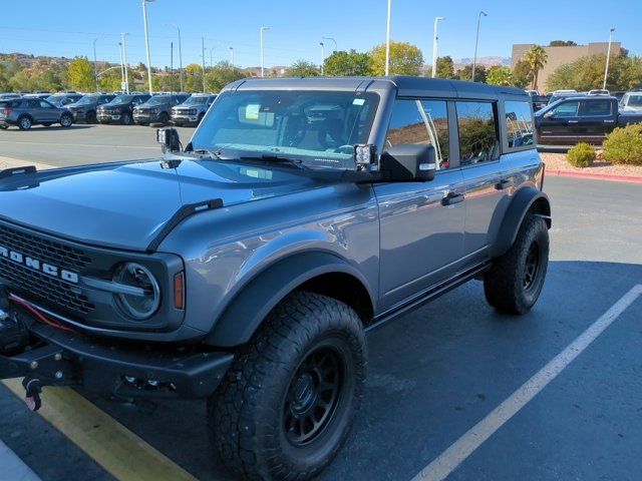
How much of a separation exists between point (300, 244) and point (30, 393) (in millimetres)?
1257

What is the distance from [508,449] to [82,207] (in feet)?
8.09

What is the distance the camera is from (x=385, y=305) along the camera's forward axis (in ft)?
10.8

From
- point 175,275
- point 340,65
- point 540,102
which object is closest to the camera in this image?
point 175,275

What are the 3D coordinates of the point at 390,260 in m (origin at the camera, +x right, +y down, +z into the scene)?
(0.40, 0.11, 3.19)

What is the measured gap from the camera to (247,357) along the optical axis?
2.37 metres

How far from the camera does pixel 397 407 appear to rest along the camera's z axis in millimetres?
3395

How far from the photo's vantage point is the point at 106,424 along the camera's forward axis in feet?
10.2

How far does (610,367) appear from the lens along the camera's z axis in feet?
13.0

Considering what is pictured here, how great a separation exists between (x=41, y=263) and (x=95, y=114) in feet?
114

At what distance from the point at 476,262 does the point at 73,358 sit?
120 inches

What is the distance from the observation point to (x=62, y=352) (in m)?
2.22

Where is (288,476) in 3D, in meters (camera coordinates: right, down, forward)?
(-0.15, 1.06, 2.51)

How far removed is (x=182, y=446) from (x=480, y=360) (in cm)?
223

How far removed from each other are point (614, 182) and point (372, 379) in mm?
12022

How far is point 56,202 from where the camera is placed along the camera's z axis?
2.54m

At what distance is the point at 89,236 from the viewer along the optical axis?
7.29 feet

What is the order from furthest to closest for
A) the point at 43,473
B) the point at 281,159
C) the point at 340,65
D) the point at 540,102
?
the point at 340,65, the point at 540,102, the point at 281,159, the point at 43,473

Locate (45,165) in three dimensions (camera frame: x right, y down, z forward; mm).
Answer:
(-6575, -1785, 13336)

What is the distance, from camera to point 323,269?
2584mm

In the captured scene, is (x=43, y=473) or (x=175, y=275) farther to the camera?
(x=43, y=473)

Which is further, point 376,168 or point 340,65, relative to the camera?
point 340,65

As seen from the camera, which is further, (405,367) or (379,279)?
(405,367)
